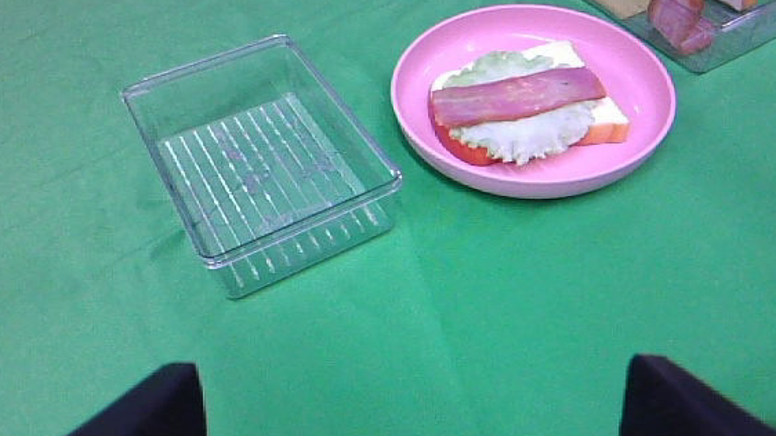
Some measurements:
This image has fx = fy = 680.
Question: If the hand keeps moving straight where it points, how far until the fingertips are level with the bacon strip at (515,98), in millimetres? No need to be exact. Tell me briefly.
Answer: The bacon strip at (515,98) is 402 millimeters ahead.

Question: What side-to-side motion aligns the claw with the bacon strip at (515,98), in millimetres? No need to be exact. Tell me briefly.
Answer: I'd say 84 millimeters right.

